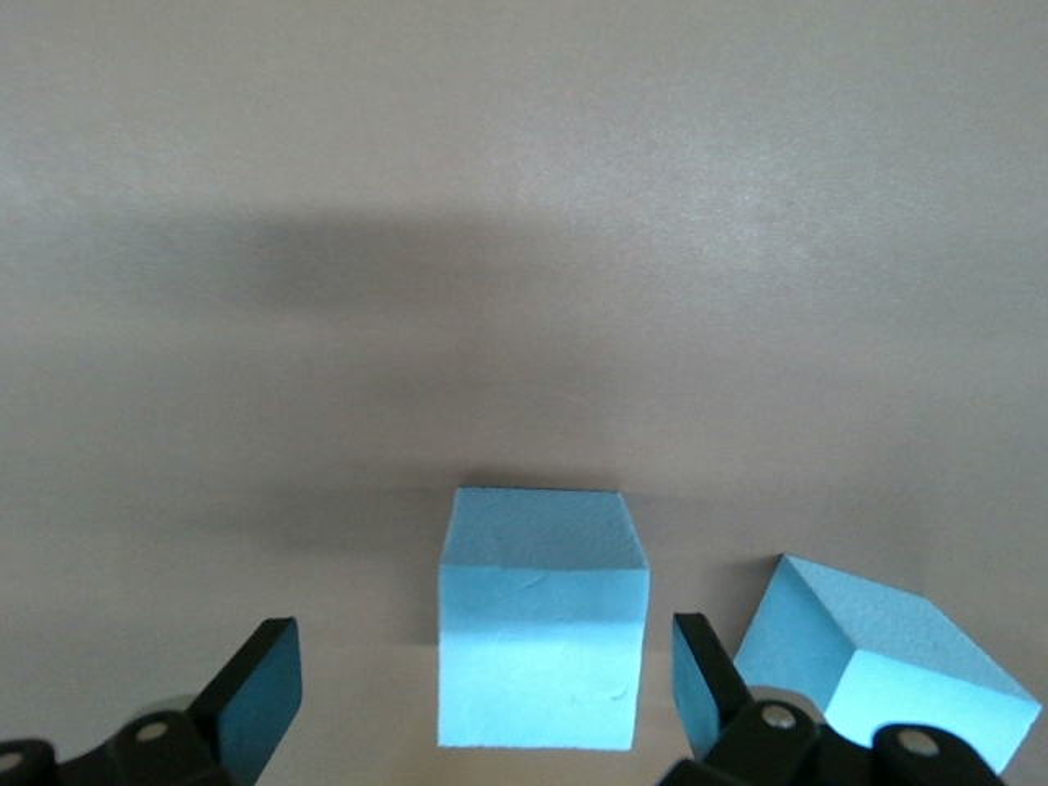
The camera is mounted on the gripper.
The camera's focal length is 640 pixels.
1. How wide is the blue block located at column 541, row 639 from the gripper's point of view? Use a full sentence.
From the image, the width of the blue block located at column 541, row 639 is estimated at 5.9 cm.
